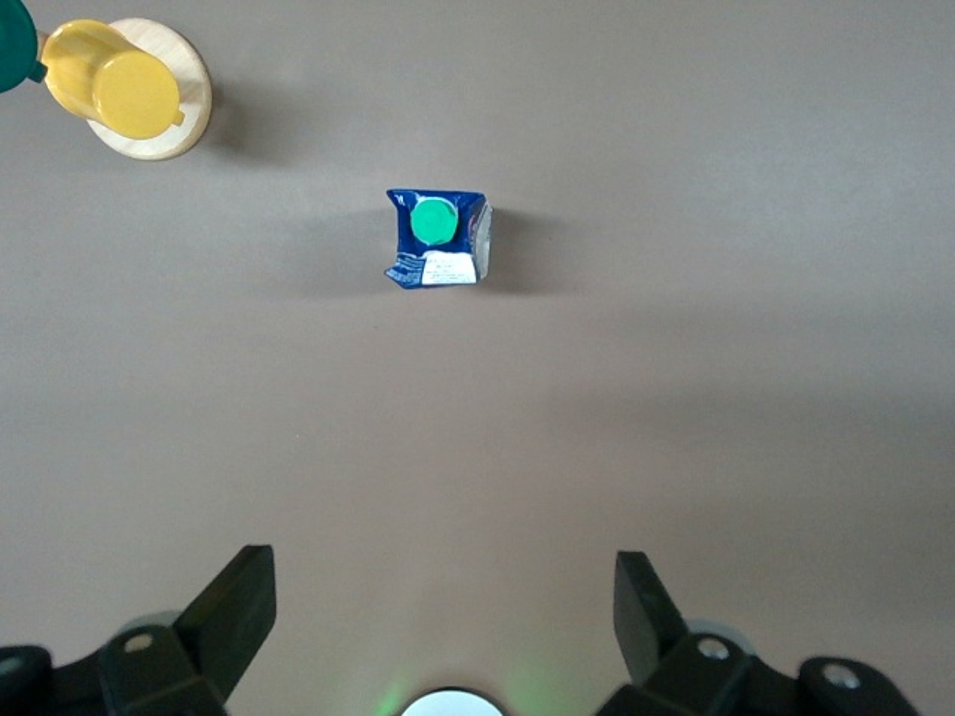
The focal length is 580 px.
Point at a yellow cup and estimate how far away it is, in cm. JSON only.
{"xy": [105, 81], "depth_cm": 42.9}
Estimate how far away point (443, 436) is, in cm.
64.9
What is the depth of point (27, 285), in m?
0.63
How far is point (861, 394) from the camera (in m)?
0.63
